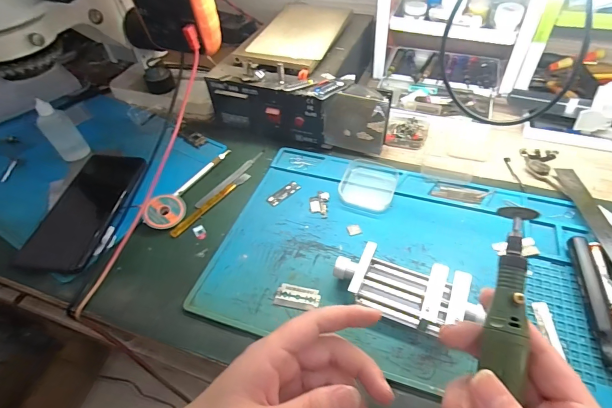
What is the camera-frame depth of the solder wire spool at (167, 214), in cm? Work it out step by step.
Edges: (144, 212), (186, 212)
Real span across the view: about 4.9 cm
Apparent span = 186 - 144 = 42 px
Focal length: about 350 px
Depth = focal length * real span / apparent span = 350 * 4.9 / 42 = 40.8 cm
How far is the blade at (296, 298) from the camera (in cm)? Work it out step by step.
Edges: (275, 293), (320, 302)
Real span across the view: about 4.4 cm
Apparent span = sqrt((320 - 275)^2 + (302 - 293)^2) = 46 px
Depth = focal length * real span / apparent span = 350 * 4.4 / 46 = 33.5 cm
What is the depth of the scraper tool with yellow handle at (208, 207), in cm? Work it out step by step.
Edges: (170, 236), (241, 177)
Real span across the view: about 11.2 cm
Apparent span = sqrt((241 - 170)^2 + (236 - 177)^2) = 92 px
Depth = focal length * real span / apparent span = 350 * 11.2 / 92 = 42.6 cm
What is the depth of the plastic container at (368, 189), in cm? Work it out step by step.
Edges: (342, 176), (394, 192)
Real span across the view: about 6.6 cm
Apparent span = sqrt((394 - 342)^2 + (192 - 176)^2) = 54 px
Depth = focal length * real span / apparent span = 350 * 6.6 / 54 = 42.8 cm
